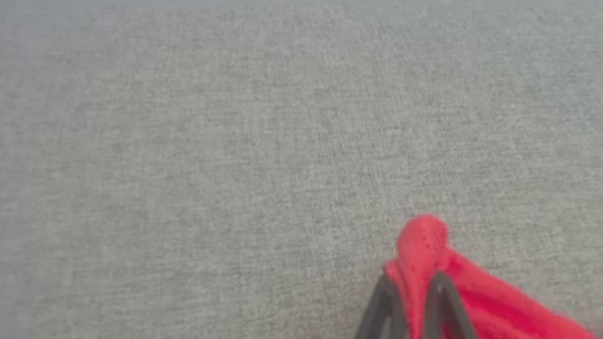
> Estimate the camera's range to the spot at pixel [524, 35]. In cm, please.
about 18.4 centimeters
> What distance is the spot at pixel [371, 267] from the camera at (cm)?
about 12.4 centimeters
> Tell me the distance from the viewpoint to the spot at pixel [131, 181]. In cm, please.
about 14.2 centimeters
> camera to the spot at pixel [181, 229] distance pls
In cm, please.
about 13.3 centimeters
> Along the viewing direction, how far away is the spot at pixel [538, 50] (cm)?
about 17.8 centimeters
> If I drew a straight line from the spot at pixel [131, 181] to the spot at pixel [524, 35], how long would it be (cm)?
about 14.6 centimeters
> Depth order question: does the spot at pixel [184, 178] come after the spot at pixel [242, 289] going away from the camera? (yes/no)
yes
